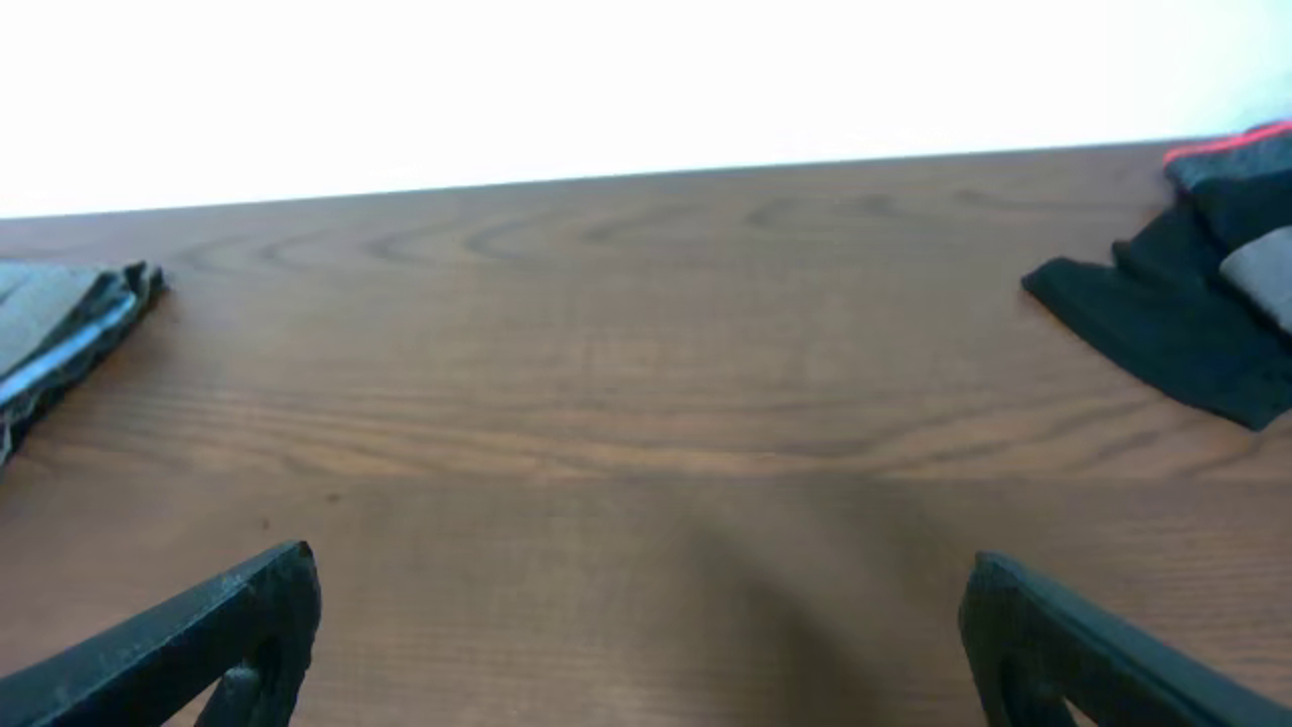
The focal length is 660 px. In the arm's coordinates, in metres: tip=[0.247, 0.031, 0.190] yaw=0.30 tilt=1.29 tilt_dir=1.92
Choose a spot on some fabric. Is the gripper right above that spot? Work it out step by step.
Fabric: at (1258, 263)
Where the gripper would land: below the image
Gap right in the image ≈ 0.320 m
Gap up in the image ≈ 0.263 m
Image right, in the arm's axes = (cos(yaw), sin(yaw)) = (cos(0.30), sin(0.30)) = (0.955, 0.296)
Image up, in the arm's axes = (-sin(yaw), cos(yaw)) = (-0.296, 0.955)
Move = gap right × image right + gap up × image up = 0.320 × (0.955, 0.296) + 0.263 × (-0.296, 0.955) = (0.228, 0.346) m
Target = tip + move = (0.247, 0.031) + (0.228, 0.346) = (0.475, 0.377) m
Distance to move = √(0.228² + 0.346²) = 0.414 m
Lined up (within 0.02 m)? 0.414 ≥ 0.02, so no
